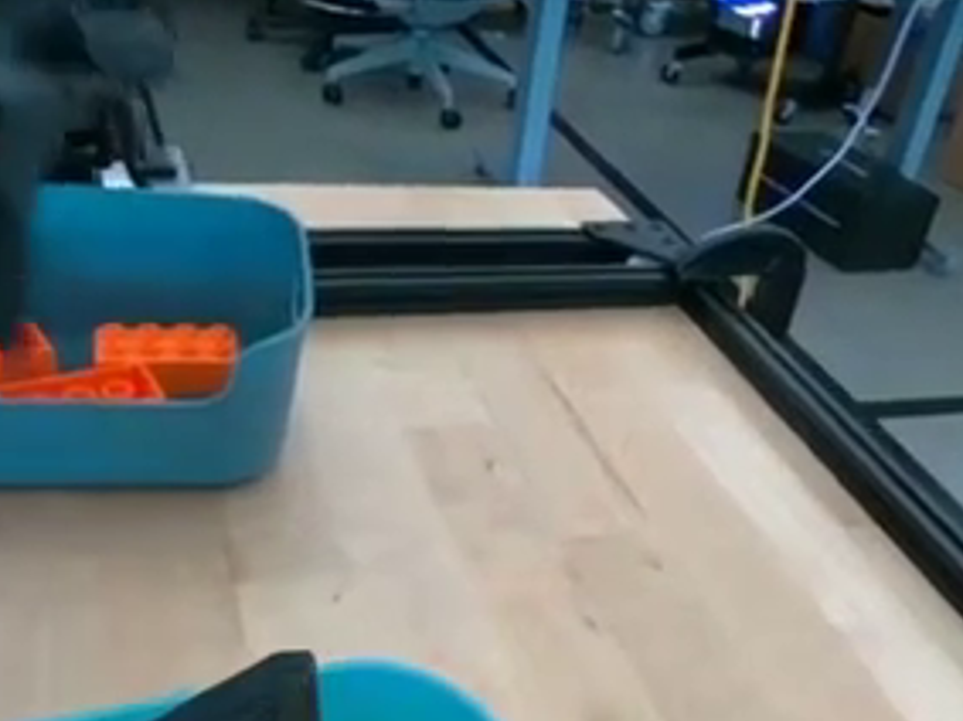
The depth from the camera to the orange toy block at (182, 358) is 0.49 m.
